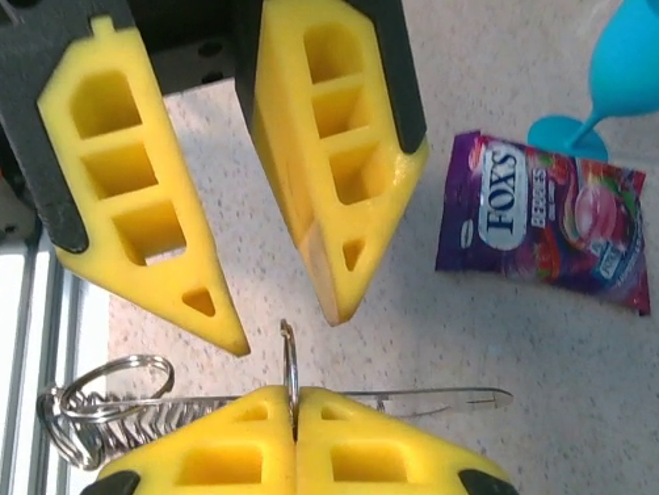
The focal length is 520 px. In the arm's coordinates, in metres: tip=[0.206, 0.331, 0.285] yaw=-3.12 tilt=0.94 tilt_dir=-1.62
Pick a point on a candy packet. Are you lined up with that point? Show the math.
Candy packet: at (531, 214)
Spot straight below the gripper: (257, 469)
Gap right in the picture ≈ 0.209 m
Gap up in the picture ≈ 0.178 m
Picture right, in the arm's axes = (cos(yaw), sin(yaw)) = (cos(-3.12), sin(-3.12)) = (-1.000, -0.022)
Picture up, in the arm's axes = (-sin(yaw), cos(yaw)) = (0.022, -1.000)
Move = gap right × picture right + gap up × picture up = 0.209 × (-1.000, -0.022) + 0.178 × (0.022, -1.000) = (-0.205, -0.183) m
Goal = tip + move = (0.206, 0.331) + (-0.205, -0.183) = (0.001, 0.148) m
Length of the move = √((-0.205)² + (-0.183)²) = 0.275 m
Lined up (within 0.02 m)? 0.275 ≥ 0.02, so no
